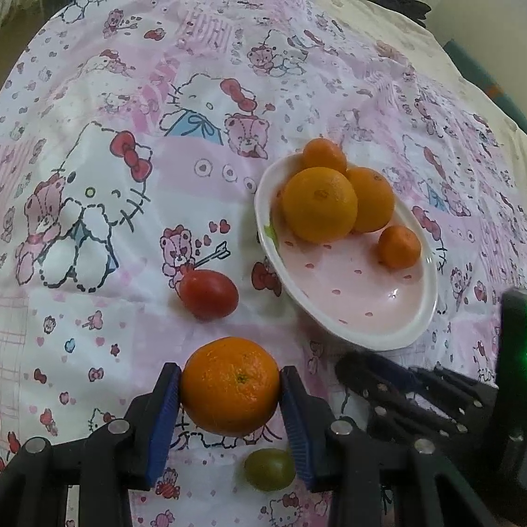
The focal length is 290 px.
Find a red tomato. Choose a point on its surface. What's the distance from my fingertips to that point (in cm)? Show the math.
Where the fingertips would meet: at (228, 375), depth ~ 13.1 cm
Red tomato: at (207, 294), depth ~ 17.5 cm
Ahead = object depth - fingertip depth = 17.5 - 13.1 = 4.4 cm
Right of the fingertips ~ -1.3 cm
Down from the fingertips ~ -3.8 cm
Distance = sqrt(ahead**2 + right**2 + down**2) = sqrt(4.4**2 + (-1.3)**2 + (-3.8)**2) = 6.0 cm
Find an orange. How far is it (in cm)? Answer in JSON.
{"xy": [231, 378], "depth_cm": 10.6}
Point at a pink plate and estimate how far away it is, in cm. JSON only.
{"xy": [373, 306], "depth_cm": 23.3}
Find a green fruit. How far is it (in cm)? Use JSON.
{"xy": [269, 469], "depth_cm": 15.2}
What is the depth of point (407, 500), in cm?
5.1
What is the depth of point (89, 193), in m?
0.17
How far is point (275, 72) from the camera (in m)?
0.30
